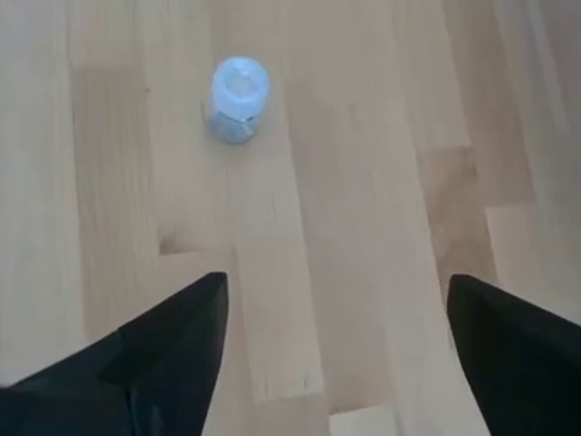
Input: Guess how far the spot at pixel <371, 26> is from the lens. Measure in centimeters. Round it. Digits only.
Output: 35
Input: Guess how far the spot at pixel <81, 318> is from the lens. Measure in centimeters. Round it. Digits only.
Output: 28
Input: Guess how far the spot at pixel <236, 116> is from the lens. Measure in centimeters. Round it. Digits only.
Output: 27
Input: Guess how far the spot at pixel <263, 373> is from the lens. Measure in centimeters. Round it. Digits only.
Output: 29
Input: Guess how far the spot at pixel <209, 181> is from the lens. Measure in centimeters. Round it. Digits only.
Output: 31
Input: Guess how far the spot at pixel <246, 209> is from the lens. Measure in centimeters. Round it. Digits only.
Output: 31
